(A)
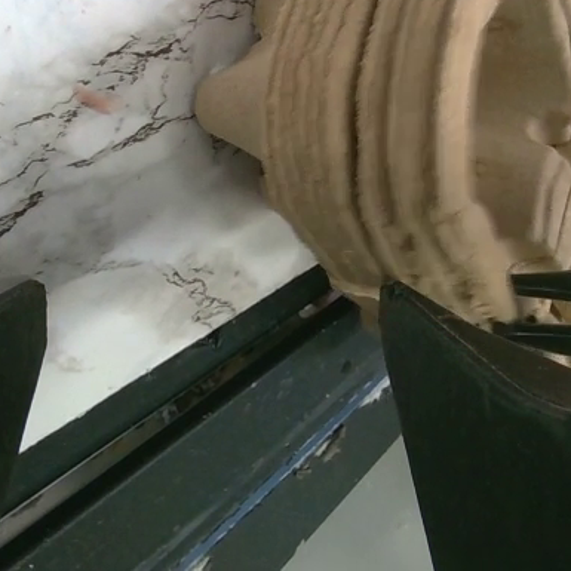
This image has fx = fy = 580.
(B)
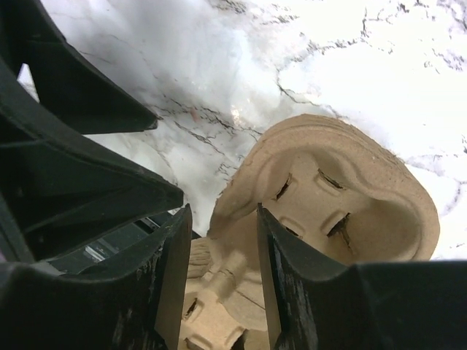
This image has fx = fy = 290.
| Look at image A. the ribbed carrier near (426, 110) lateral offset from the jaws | 4.3 cm right. |
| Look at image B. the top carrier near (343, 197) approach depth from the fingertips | 2.1 cm. |
